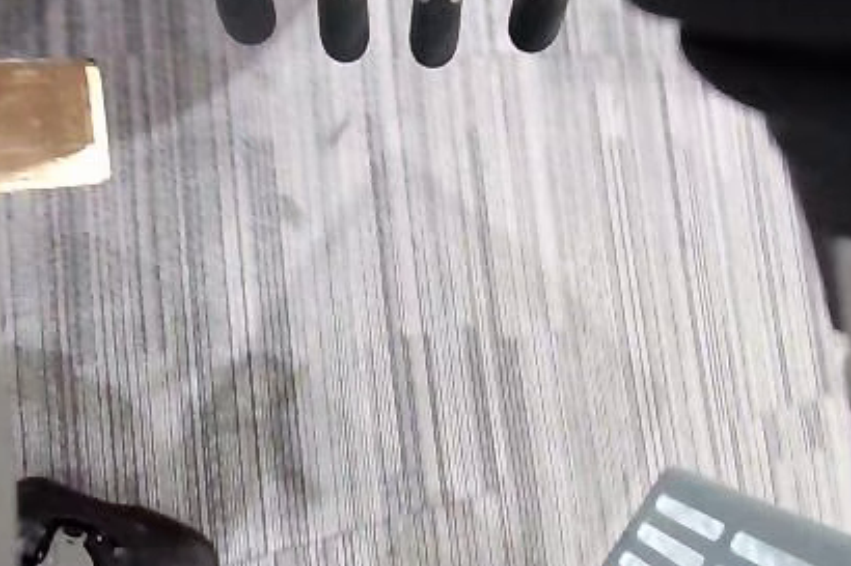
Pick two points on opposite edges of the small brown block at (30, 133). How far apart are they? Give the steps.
True size ≈ 10.3 cm
Endpoints: (25, 61), (35, 187)
Size in pixels = √((35 - 25)² + (187 - 61)²) = 126 px
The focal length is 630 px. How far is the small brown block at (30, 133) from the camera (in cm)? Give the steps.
Distance = focal length × true size / size in pixels = 630 × 10.3 / 126 = 51.5 cm
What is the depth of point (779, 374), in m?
0.74
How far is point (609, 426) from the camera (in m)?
0.66
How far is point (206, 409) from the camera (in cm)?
53.5
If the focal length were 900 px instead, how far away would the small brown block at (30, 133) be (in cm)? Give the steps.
Distance = focal length × true size / size in pixels = 900 × 10.3 / 126 = 73.6 cm
